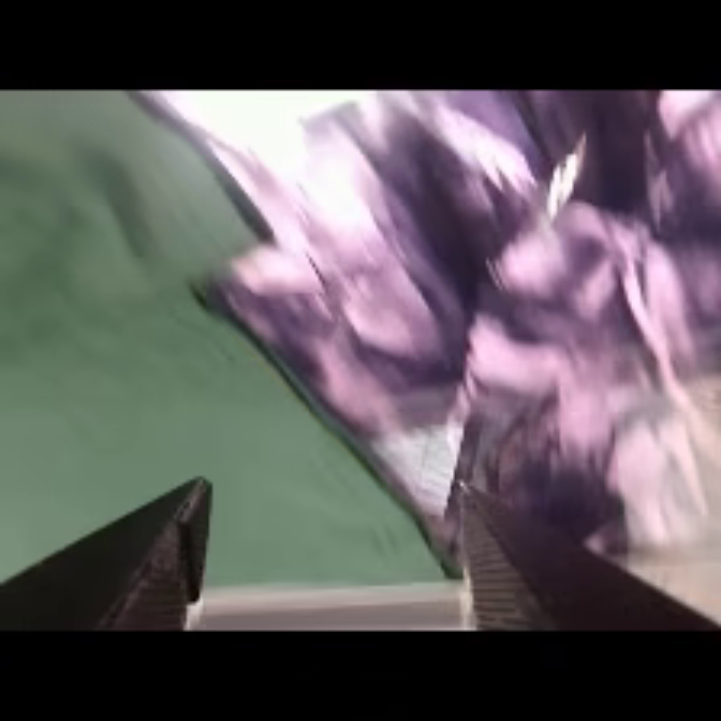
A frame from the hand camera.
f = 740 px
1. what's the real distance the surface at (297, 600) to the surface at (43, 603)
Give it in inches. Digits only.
12.1
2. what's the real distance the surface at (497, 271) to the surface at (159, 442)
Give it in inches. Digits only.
6.9
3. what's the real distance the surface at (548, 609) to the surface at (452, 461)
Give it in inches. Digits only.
7.0
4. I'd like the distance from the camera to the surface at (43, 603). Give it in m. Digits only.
0.102
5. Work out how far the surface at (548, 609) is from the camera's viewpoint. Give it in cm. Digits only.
11.6
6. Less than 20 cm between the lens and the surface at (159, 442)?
No.
